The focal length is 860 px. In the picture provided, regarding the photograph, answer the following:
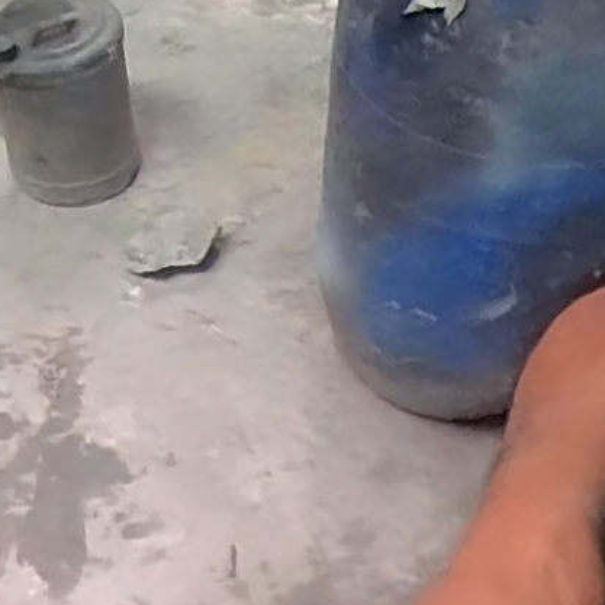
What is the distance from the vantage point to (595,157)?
3.210 ft

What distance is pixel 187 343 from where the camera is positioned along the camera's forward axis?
64.78 inches

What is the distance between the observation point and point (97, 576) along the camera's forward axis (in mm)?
1355

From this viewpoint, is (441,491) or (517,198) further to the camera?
(441,491)

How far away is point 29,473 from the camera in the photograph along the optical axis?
1452mm

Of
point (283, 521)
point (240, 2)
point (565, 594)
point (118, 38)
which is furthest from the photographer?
point (240, 2)

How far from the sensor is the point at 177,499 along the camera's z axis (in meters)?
1.430

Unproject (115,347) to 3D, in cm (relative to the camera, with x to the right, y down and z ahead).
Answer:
(-35.3, 8.5, 160.9)

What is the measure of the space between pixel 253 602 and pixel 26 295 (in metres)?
0.721

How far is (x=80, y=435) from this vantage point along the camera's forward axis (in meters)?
1.499

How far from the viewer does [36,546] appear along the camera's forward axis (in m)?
1.374

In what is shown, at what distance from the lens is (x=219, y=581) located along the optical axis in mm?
1358

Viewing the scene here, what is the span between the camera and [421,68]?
0.979 meters

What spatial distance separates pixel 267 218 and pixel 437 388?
0.617 metres

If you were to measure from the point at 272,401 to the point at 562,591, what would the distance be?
4.481ft

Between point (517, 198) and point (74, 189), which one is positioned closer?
point (517, 198)

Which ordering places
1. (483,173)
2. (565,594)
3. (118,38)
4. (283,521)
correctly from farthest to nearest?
(118,38)
(283,521)
(483,173)
(565,594)

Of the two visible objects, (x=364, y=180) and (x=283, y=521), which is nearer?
(x=364, y=180)

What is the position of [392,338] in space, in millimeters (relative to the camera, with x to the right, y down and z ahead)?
(132, 52, 1318)

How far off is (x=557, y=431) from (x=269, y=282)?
1443 millimetres

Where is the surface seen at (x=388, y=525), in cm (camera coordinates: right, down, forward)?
(13.3, 35.5, 144.1)

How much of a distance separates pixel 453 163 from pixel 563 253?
7.51 inches

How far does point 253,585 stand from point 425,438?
39.2 cm
